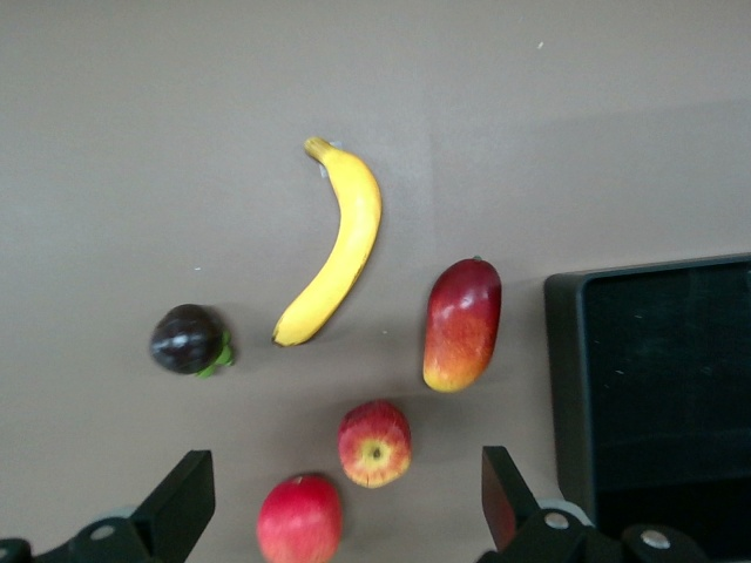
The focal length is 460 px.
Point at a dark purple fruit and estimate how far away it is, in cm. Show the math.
Location: (189, 339)
Opposite edges: (151, 335), (232, 344)
Apparent size = √((232 - 151)² + (344 - 335)²) = 81 px
Actual size ≈ 6.9 cm
Distance = focal length · actual size / apparent size = 460 · 6.9 / 81 = 39.2 cm
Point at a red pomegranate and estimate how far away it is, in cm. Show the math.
Location: (299, 520)
Opposite edges: (257, 518), (342, 518)
Apparent size = 342 - 257 = 85 px
Actual size ≈ 7.6 cm
Distance = focal length · actual size / apparent size = 460 · 7.6 / 85 = 41.1 cm
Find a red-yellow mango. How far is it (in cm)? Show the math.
Location: (462, 324)
Opposite edges: (455, 391), (469, 259)
Apparent size = √((469 - 455)² + (391 - 259)²) = 133 px
Actual size ≈ 11.5 cm
Distance = focal length · actual size / apparent size = 460 · 11.5 / 133 = 39.8 cm
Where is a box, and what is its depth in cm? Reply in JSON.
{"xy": [565, 386], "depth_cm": 39.5}
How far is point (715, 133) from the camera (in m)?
0.41
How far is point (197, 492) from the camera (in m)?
0.14
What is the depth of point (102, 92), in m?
0.41
